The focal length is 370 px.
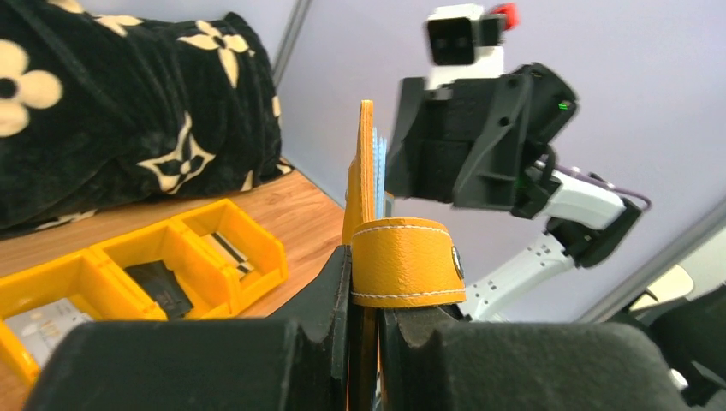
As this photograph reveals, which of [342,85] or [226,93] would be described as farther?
[342,85]

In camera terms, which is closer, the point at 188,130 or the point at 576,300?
the point at 188,130

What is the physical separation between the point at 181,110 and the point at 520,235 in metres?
0.752

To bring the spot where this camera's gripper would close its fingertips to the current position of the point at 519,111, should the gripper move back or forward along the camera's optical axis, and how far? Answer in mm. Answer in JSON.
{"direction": "forward", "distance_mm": 114}

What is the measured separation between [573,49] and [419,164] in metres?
0.617

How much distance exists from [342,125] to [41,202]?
675 mm

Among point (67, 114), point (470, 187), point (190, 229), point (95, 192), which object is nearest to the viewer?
point (470, 187)

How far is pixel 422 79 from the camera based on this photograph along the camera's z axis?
0.995 ft

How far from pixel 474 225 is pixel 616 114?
1.232ft

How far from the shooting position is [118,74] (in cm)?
52.9

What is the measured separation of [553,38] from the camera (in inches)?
28.81

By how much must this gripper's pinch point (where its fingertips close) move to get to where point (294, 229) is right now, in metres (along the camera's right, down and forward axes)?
(-0.166, 0.027, 0.676)

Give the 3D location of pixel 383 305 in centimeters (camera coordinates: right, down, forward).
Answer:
(0.3, 2.3, 9.0)

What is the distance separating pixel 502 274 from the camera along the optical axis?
0.604 m

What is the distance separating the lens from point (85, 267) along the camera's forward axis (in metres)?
0.467

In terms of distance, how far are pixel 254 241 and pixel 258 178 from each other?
195 millimetres

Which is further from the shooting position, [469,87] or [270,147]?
[270,147]

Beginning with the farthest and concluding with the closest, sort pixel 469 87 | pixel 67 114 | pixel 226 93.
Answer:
pixel 226 93
pixel 67 114
pixel 469 87

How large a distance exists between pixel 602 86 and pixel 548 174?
18.03 inches

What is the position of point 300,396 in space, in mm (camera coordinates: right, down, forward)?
(-7, 19, 38)

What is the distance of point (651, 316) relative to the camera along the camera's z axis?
2.365 meters

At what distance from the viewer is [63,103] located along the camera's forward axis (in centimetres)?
47.8

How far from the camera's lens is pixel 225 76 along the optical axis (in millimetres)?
697

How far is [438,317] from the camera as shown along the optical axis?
82 mm

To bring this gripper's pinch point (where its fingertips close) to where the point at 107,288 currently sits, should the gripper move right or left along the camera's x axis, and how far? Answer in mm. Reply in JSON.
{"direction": "left", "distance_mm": 328}

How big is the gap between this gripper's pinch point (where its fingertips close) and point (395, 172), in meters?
0.130

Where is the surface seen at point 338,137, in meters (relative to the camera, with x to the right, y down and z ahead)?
(-0.086, -0.200, 1.031)
